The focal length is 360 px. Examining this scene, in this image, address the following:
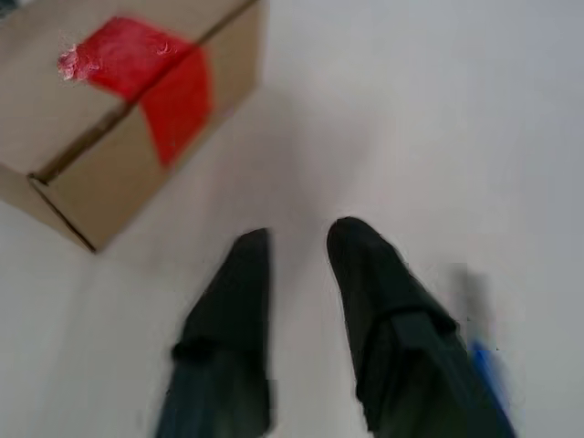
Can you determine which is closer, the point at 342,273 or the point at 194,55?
the point at 342,273

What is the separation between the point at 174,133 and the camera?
0.18 metres

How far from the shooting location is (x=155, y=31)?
0.561 feet

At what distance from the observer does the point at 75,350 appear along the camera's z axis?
15.0cm

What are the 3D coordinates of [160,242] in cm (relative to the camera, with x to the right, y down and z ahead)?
(-6.2, 1.2, 17.8)

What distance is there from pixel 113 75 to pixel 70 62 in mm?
23

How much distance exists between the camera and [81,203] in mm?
147

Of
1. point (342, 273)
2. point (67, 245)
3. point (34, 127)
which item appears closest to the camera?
point (342, 273)

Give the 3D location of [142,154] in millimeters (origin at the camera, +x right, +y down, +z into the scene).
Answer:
(-66, -29, 166)

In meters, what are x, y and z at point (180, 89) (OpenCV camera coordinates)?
(-0.049, -0.060, 0.169)

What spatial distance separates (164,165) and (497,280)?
0.17 m

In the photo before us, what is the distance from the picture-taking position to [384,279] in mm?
67

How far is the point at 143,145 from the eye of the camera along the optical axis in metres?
0.16

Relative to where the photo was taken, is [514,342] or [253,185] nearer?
[514,342]

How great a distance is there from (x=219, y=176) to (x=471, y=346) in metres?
0.15

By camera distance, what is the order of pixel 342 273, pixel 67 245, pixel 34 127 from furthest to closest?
pixel 67 245, pixel 34 127, pixel 342 273

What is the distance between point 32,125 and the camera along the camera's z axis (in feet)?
0.45

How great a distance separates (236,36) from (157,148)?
74mm

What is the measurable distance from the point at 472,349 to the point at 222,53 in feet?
0.59

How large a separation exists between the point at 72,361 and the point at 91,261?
0.05 m

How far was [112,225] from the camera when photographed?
173mm

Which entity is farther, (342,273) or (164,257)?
(164,257)

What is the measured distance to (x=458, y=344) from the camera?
2.39 inches
